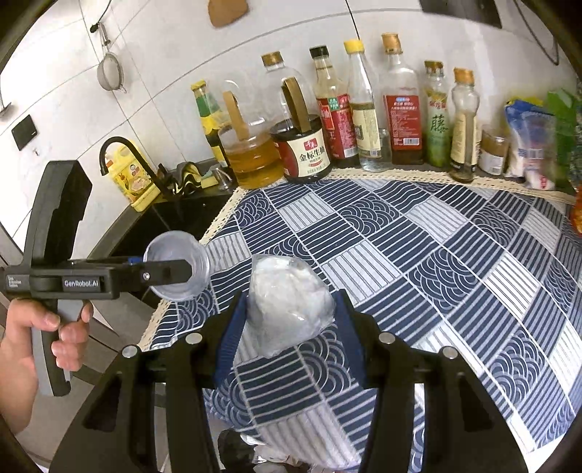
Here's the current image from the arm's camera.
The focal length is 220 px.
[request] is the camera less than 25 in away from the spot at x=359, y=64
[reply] Yes.
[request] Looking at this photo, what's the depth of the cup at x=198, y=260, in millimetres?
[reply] 174
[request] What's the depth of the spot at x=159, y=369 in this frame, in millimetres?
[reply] 63
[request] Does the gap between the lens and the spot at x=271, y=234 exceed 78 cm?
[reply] No.
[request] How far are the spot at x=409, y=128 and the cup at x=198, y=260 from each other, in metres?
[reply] 0.394
